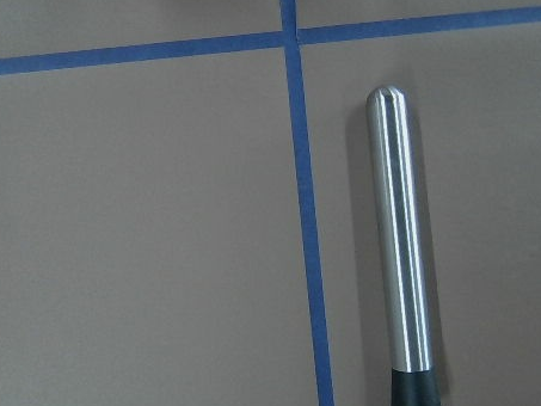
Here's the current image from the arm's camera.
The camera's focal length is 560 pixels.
From where the picture was taken, point <461, 330> is about 0.359 metres away.
Along the camera's viewing axis, point <4, 0> is 0.342 metres out.
Straight-line distance, point <369, 282> to point <463, 392>: 0.095 metres.
From the viewpoint of this photo, point <487, 328> is 0.359 metres away.
From point <461, 330> to point <206, 143> it is 0.202 metres.
Judging by eye, point <369, 282> is 0.355 metres from the camera.
From the lens, point <31, 192> is about 0.343 metres away.
